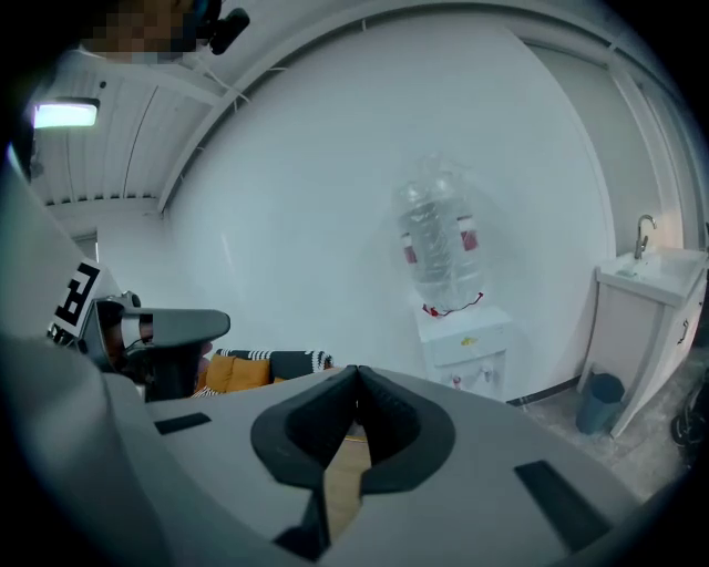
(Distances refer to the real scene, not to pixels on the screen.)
Question: What is the distance between the spot at pixel (482, 373) and the spot at pixel (301, 337), measured point to point?
Answer: Approximately 997 mm.

Question: What is the distance between the spot at pixel (430, 259) and the spot at pixel (252, 188), measured point to point?
Answer: Approximately 1179 mm.

Question: What is the distance between the spot at pixel (326, 351) and the spot at pixel (435, 300), measured point to point?
Answer: Approximately 767 mm.

Question: Work out how far the spot at pixel (301, 337) is from the camera's viewpoint.
Answer: Approximately 1050 mm.

